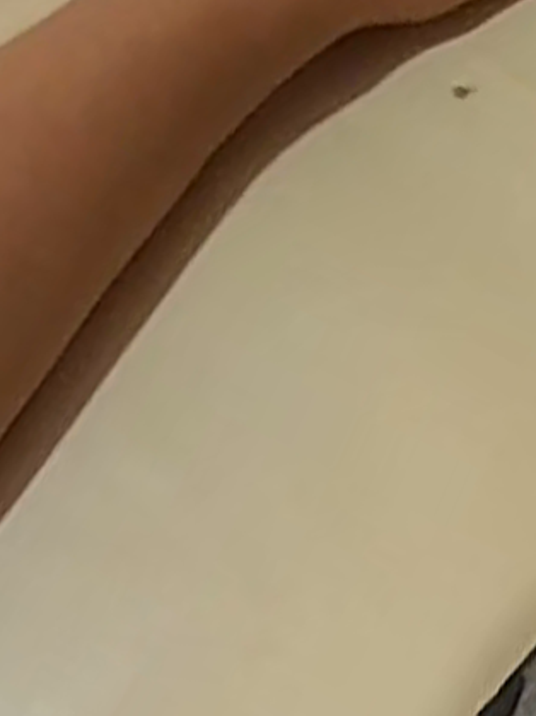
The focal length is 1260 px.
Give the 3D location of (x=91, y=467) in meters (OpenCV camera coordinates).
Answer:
(-0.040, 0.025, 0.292)

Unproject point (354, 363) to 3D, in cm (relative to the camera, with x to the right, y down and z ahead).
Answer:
(2.0, 0.1, 29.9)

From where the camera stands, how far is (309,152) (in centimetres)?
32.3

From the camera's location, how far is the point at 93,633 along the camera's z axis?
0.276 m

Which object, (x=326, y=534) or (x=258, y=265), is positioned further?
(x=258, y=265)

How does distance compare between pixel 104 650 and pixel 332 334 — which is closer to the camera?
pixel 104 650

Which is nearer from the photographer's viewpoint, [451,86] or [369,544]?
[369,544]

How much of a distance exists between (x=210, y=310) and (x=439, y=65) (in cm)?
9.4

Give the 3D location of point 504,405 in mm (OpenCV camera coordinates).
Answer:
(55, 11, 293)

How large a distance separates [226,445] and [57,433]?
39 millimetres

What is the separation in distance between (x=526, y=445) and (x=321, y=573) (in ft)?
0.181

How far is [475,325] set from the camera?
0.992ft

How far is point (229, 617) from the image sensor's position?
27.6 centimetres

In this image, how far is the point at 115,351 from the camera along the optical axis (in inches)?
11.78

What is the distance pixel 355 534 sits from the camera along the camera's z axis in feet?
0.925

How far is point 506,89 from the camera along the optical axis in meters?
0.331

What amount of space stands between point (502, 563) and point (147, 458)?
8.3cm

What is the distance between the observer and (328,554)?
280 mm

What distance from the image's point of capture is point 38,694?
0.890 feet

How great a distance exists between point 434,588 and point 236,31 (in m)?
0.130

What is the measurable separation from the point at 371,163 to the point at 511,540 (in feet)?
0.339
